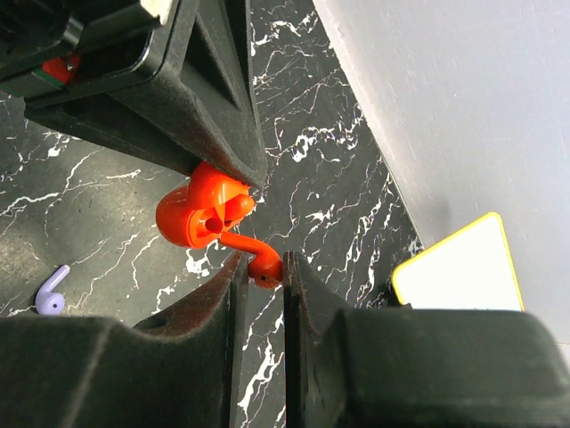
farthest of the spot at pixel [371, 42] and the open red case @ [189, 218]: the spot at pixel [371, 42]
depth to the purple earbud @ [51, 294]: 8.6 inches
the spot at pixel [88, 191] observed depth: 9.9 inches
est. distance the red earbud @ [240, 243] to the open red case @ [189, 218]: 0.9 inches
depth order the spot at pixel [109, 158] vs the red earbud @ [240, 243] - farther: the spot at pixel [109, 158]
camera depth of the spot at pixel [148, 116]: 3.9 inches
